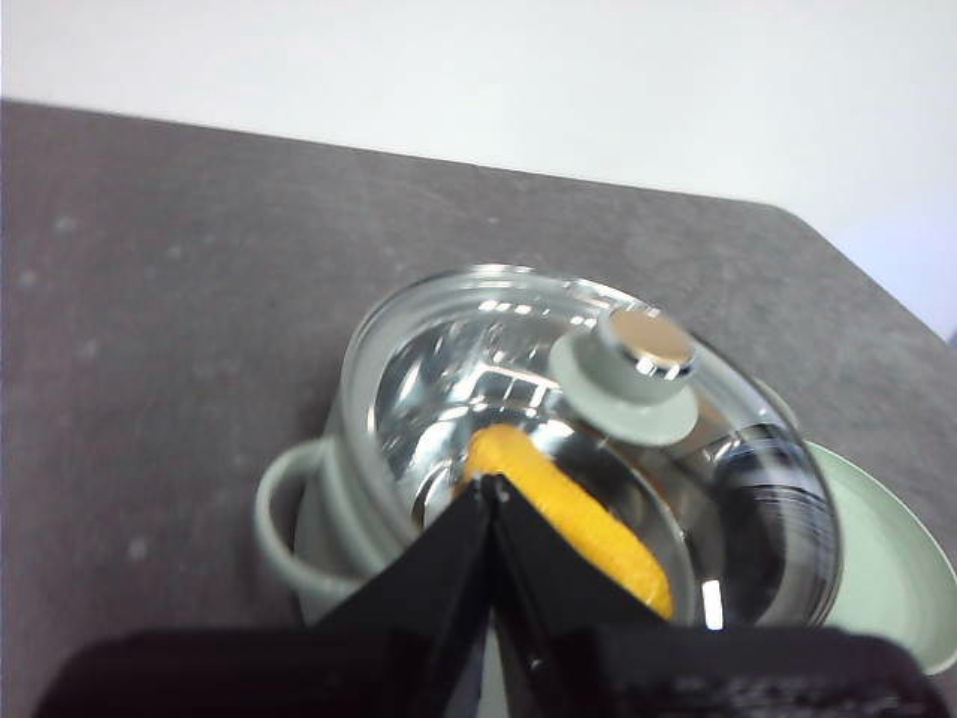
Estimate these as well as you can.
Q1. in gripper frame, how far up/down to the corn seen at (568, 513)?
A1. down: 121 mm

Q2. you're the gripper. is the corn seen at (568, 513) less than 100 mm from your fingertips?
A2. no

